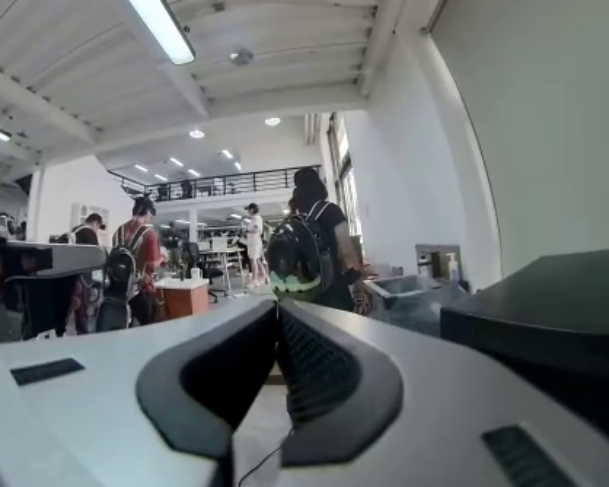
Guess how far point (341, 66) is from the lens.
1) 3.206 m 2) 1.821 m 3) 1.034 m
2)
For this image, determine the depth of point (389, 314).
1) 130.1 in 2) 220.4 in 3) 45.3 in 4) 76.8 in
3)
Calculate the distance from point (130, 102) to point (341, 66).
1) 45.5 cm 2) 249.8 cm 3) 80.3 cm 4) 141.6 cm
2)
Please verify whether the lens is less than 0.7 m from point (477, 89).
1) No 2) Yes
1)
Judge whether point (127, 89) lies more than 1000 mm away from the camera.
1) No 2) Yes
2)
